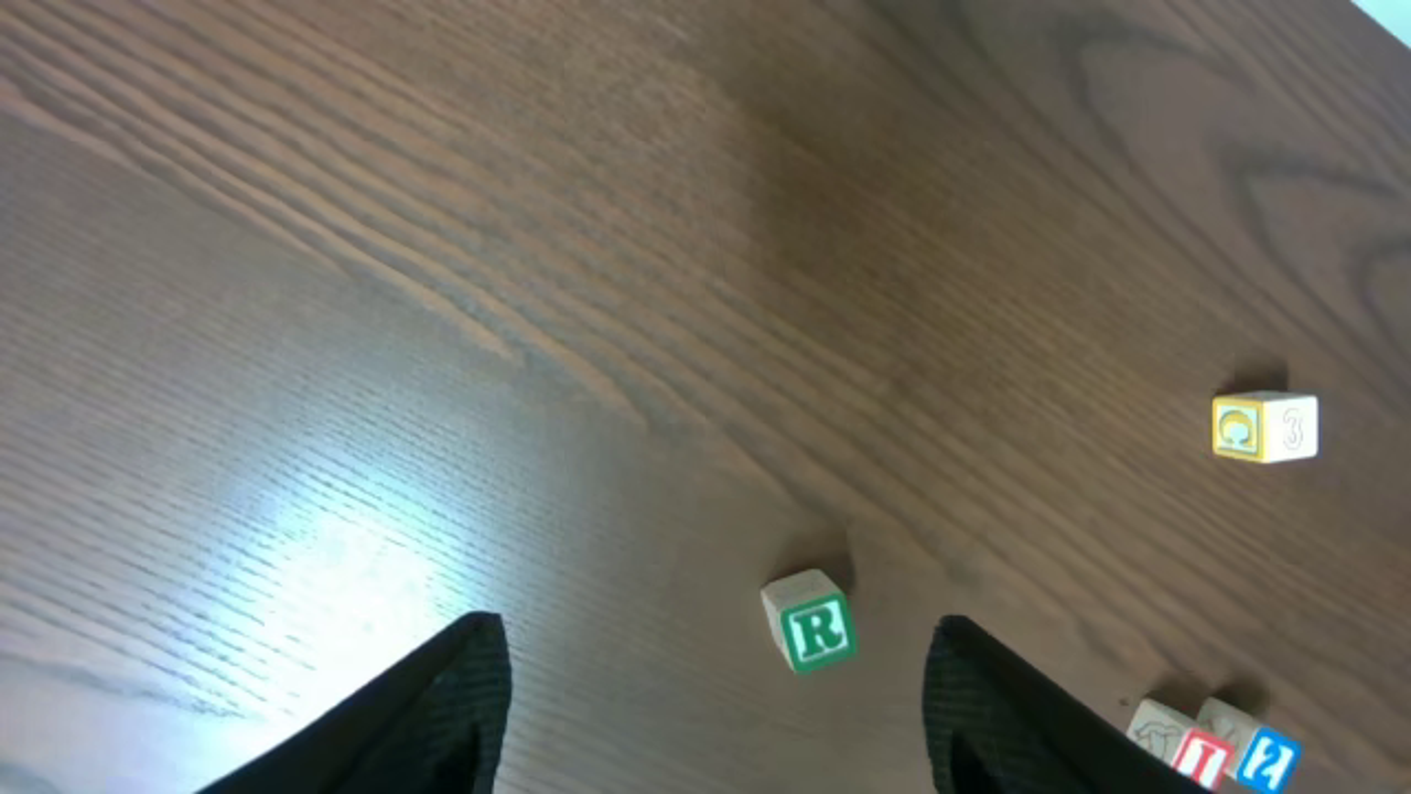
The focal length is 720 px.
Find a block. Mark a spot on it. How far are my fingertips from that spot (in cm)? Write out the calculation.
Where the fingertips would meet: at (704, 651), depth ≈ 9.5 cm
Block: at (1266, 420), depth ≈ 33.6 cm
Ahead = object depth - fingertip depth = 33.6 - 9.5 = 24.1 cm
Right of the fingertips ≈ 26.5 cm
Down from the fingertips ≈ -2.3 cm
Distance = √(ahead² + right² + down²) = √(24.1² + 26.5² + (-2.3)²) = 35.9 cm
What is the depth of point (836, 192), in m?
0.32
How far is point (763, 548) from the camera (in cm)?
32.9
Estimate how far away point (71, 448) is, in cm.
27.6
